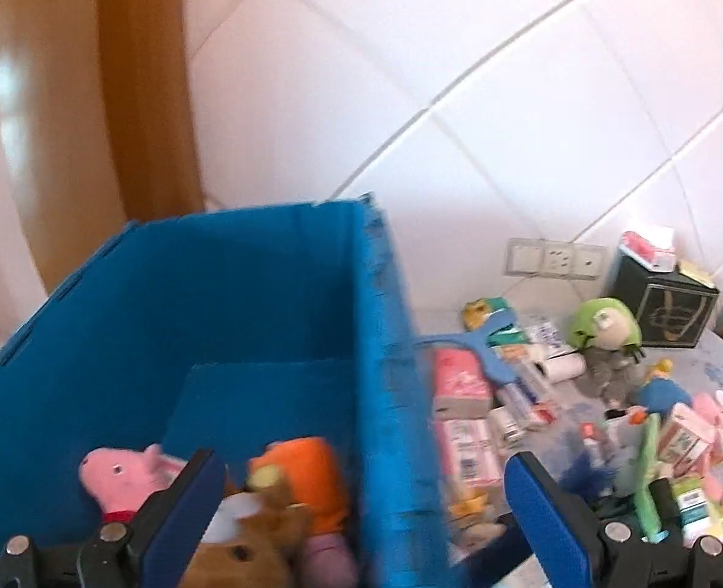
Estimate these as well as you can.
How far does the surface at (630, 506) sit from the surface at (453, 250)?
590 mm

Which is nearer in depth, the surface at (630, 506) or the surface at (423, 432)?
the surface at (423, 432)

Which sits further from the lens, the surface at (264, 509) or the surface at (453, 250)?
the surface at (453, 250)

